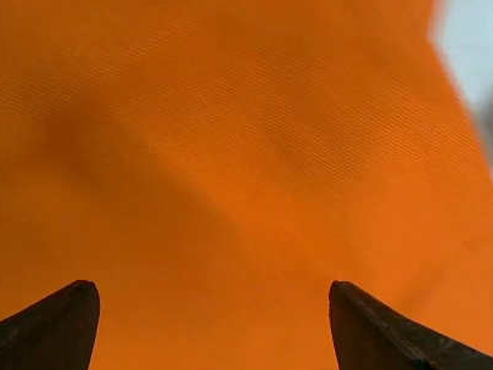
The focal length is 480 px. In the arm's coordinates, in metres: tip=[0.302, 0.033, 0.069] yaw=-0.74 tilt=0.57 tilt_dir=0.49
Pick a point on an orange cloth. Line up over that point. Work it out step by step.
Orange cloth: pixel (201, 147)
Where the gripper would land: (188, 231)
Error right in the image ≈ 0.006 m
Error up in the image ≈ 0.035 m
Image right, in the arm's axes = (cos(yaw), sin(yaw)) = (cos(-0.74), sin(-0.74)) = (0.738, -0.674)
Image up, in the arm's axes = (-sin(yaw), cos(yaw)) = (0.674, 0.738)
Move = error right × image right + error up × image up = 0.006 × (0.738, -0.674) + 0.035 × (0.674, 0.738) = (0.028, 0.022) m
Target = tip + move = (0.302, 0.033) + (0.028, 0.022) = (0.330, 0.055) m
Distance to move = √(0.028² + 0.022²) = 0.036 m
Lined up already (within 0.02 m)? 0.036 ≥ 0.02, so no
